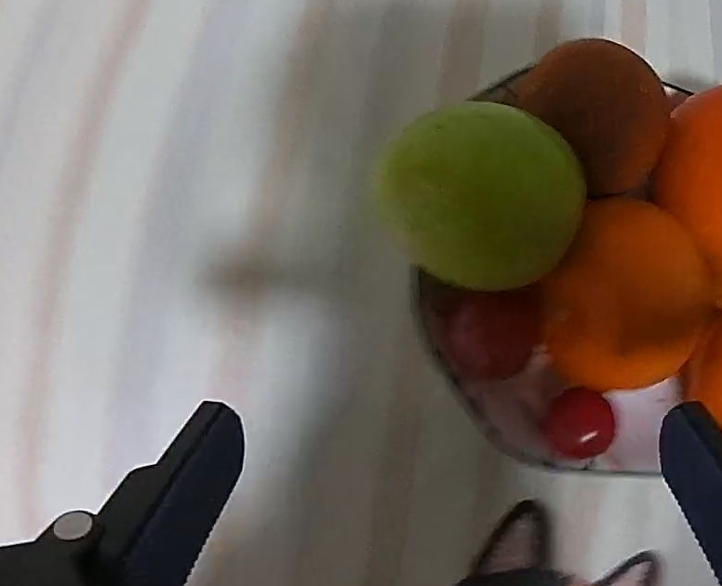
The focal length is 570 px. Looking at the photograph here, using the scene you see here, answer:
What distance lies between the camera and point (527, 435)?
19.2cm

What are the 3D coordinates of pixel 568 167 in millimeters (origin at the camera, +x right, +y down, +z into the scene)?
(58, -35, 151)

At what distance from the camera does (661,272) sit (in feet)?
0.51

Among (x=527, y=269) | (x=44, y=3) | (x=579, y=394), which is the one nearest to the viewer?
(x=527, y=269)

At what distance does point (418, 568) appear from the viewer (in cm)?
20.9

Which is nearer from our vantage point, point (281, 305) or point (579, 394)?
point (579, 394)

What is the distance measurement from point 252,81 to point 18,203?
0.360 feet

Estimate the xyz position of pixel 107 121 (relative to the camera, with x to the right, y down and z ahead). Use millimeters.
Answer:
(-104, -66, 208)

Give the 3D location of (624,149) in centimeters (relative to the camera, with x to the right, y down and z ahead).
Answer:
(8.4, -4.6, 16.5)

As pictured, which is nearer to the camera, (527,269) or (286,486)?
(527,269)

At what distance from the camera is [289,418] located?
0.21m

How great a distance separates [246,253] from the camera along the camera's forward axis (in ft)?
0.69

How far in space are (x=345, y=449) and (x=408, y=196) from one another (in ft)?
0.35

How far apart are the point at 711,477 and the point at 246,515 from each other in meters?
0.17

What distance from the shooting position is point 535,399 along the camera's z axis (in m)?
0.20

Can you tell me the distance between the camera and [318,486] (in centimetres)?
20.8

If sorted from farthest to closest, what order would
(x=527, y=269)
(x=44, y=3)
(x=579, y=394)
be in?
(x=44, y=3)
(x=579, y=394)
(x=527, y=269)

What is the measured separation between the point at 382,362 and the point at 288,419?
0.04 meters

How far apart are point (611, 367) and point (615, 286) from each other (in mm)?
28

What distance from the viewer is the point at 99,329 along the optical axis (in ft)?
0.67

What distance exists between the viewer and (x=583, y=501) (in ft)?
0.71

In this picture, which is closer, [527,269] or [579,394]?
[527,269]

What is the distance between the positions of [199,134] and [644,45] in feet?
0.69
